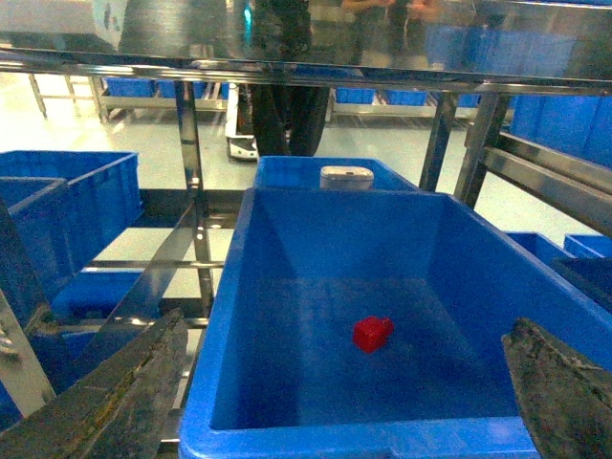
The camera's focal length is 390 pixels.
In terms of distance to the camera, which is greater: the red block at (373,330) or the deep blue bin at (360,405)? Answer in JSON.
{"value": "red block"}
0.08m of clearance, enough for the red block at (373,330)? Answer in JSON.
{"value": true}
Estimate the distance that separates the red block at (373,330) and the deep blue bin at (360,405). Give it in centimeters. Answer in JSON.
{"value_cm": 10.5}
